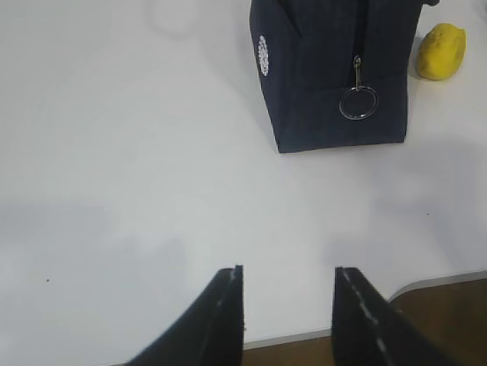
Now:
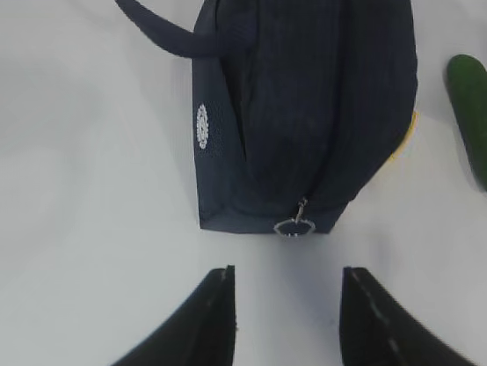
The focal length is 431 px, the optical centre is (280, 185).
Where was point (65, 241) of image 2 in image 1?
[169, 180]
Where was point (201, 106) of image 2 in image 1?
[260, 37]
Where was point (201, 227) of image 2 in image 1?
[279, 152]
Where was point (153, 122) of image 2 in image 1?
[229, 89]
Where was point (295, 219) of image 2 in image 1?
[355, 87]
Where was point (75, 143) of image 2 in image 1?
[169, 113]
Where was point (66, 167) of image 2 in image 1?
[165, 129]
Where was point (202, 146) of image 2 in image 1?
[265, 73]
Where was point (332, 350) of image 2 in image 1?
[432, 242]
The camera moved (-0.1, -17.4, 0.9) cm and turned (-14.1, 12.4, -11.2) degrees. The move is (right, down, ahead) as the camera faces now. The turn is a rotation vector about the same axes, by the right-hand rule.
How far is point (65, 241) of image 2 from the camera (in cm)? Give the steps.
Match in image 1: (169, 180)
Lens distortion: small
With the camera's turn undone = (169, 180) rotated by (14.1, -12.4, 11.2) degrees = (70, 32)
Parallax in y = 32 − 241 = -209 px
Pixels from centre = 32 − 185 = -153 px
Depth = (focal length × move down − pixels from centre × move ahead) / parallax = (431 × (-17.4) − (-153) × 0.9) / (-209) = (-7499.4 − (-137.7)) / (-209) = -7361.7 / (-209) = 35.2 cm
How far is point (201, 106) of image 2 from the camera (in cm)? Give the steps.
Match in image 1: (260, 37)
Lens distortion: small
With the camera's turn undone = (260, 37) rotated by (14.1, -12.4, 11.2) degrees = (201, -113)
Parallax in y = -113 − 106 = -219 px
Pixels from centre = -113 − 185 = -298 px
Depth = (focal length × move down − pixels from centre × move ahead) / parallax = (431 × (-17.4) − (-298) × 0.9) / (-219) = (-7499.4 − (-268.2)) / (-219) = -7231.2 / (-219) = 33.0 cm
